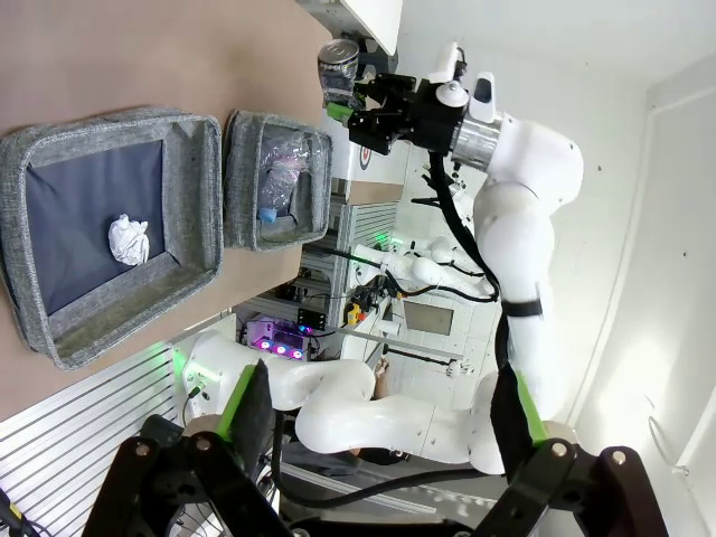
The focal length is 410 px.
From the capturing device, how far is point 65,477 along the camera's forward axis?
0.51m

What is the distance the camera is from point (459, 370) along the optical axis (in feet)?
11.21

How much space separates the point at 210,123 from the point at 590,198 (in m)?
3.61

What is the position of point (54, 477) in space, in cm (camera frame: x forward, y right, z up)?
(48.2, -49.9, -33.3)

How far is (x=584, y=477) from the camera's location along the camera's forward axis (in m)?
0.09

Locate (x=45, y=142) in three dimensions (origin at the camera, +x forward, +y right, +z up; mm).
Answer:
(227, -229, 100)

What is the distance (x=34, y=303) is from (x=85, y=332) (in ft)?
0.39

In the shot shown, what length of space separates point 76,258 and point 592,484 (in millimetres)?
464

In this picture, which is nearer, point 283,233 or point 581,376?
point 283,233

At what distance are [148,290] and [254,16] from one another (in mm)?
417

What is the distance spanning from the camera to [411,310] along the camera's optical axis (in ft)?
10.10

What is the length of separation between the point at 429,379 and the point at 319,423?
304.6 cm

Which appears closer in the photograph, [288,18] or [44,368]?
[44,368]

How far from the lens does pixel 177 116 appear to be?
0.36 metres

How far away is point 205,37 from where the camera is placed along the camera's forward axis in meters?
0.43

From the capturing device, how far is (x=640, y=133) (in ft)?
9.44

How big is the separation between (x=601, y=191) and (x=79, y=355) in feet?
12.56

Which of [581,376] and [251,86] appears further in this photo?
[581,376]

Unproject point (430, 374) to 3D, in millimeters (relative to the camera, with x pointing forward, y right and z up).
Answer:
(3559, 686, -876)

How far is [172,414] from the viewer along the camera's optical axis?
81.6cm

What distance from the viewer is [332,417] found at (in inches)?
27.48

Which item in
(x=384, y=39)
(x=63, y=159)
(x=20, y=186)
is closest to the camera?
(x=20, y=186)

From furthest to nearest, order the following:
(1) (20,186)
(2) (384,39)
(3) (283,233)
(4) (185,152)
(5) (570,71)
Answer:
1. (5) (570,71)
2. (2) (384,39)
3. (3) (283,233)
4. (4) (185,152)
5. (1) (20,186)
